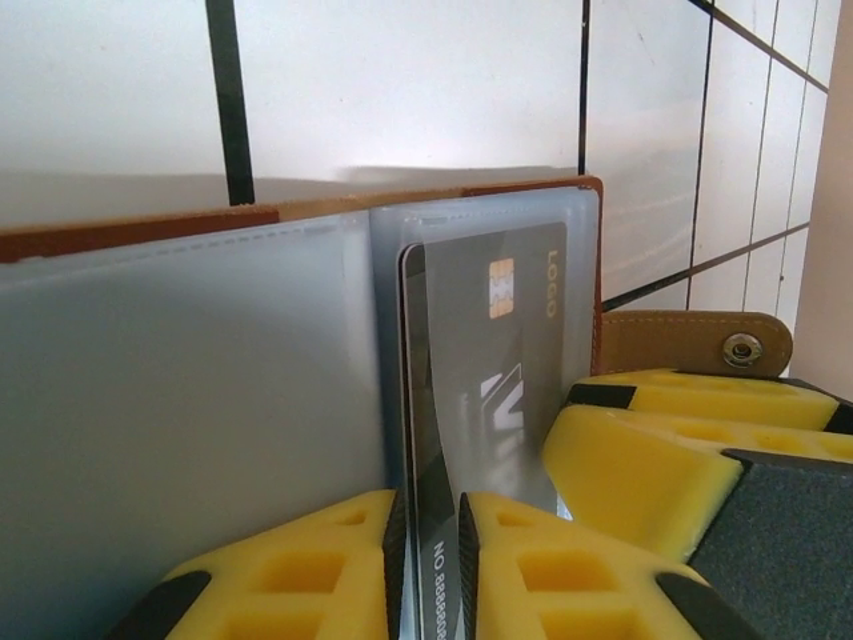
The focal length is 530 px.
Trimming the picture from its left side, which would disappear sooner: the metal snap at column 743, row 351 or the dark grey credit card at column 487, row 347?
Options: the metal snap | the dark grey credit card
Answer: the dark grey credit card
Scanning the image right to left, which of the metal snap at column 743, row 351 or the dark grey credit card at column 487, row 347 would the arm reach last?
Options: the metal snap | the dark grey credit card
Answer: the dark grey credit card
